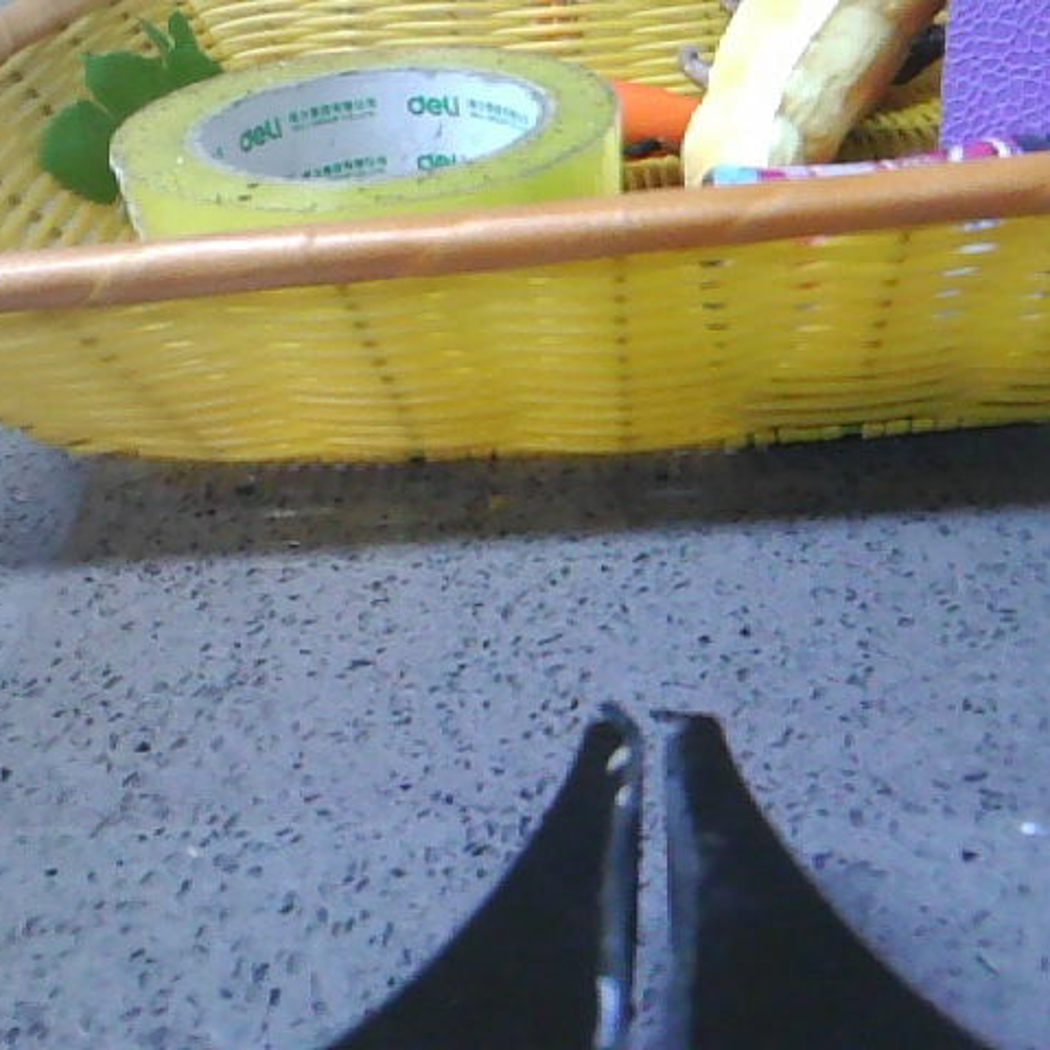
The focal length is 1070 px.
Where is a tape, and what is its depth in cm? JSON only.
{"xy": [372, 136], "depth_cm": 28.4}
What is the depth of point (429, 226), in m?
0.164
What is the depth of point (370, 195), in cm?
20.3
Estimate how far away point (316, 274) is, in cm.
16.5
